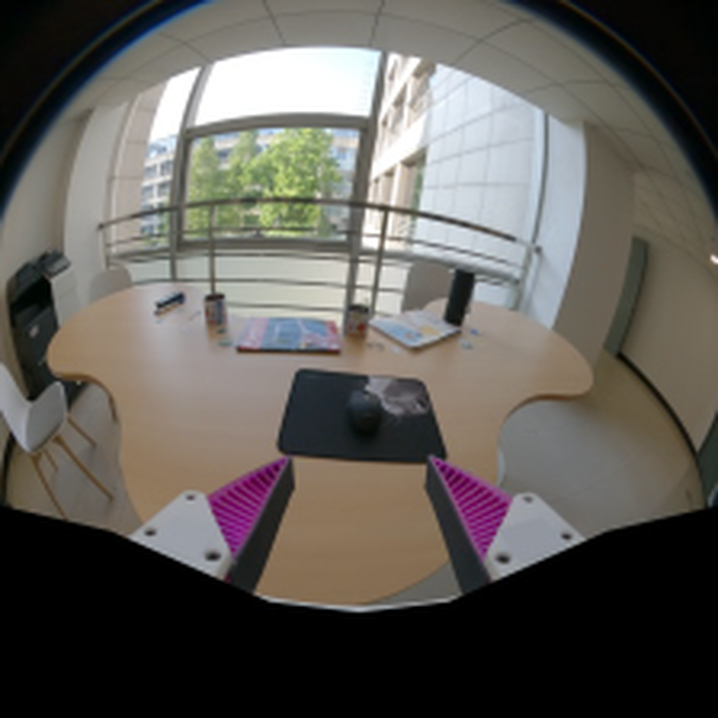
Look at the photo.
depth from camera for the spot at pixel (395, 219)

1.89 m

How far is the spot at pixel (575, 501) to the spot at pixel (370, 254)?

2.28 m

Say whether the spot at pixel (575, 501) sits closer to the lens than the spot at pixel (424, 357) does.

no

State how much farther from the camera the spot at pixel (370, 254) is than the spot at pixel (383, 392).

1.44 m

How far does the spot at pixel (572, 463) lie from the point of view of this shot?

1.44 m

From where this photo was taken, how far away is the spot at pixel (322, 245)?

2.00 m

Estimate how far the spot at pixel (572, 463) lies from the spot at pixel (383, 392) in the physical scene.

1.81 m

